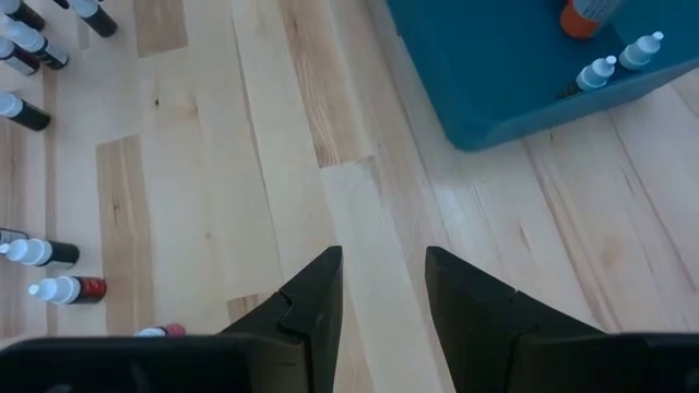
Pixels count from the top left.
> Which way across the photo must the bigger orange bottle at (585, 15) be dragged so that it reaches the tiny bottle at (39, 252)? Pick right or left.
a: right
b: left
b: left
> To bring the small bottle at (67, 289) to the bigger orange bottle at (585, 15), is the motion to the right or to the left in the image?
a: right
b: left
a: right
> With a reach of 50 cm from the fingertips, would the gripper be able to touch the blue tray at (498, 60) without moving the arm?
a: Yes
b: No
a: Yes
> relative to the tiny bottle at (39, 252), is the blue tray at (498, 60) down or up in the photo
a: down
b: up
b: up
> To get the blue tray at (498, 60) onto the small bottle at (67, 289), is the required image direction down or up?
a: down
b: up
a: down
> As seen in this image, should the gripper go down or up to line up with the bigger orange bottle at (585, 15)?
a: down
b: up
b: up
